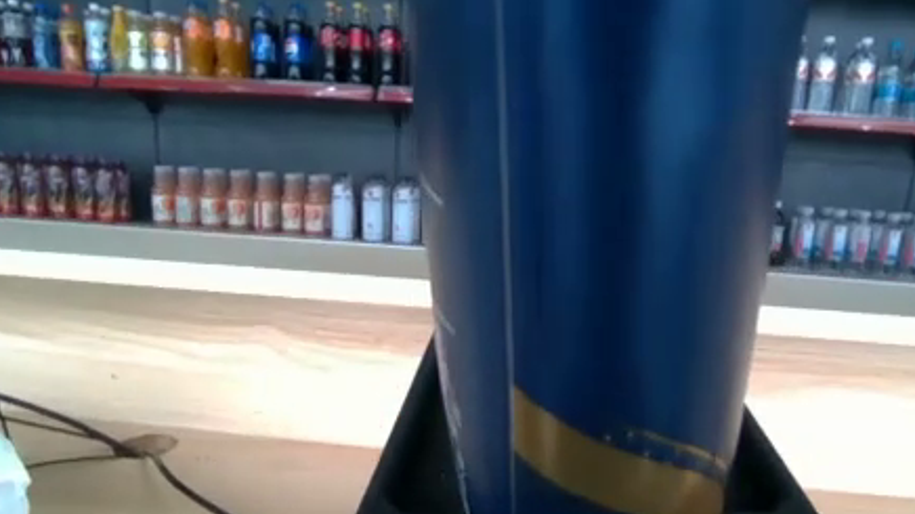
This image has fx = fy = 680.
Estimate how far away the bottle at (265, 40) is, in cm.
186.3
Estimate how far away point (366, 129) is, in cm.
204.2
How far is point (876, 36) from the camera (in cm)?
181.3
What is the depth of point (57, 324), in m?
0.555
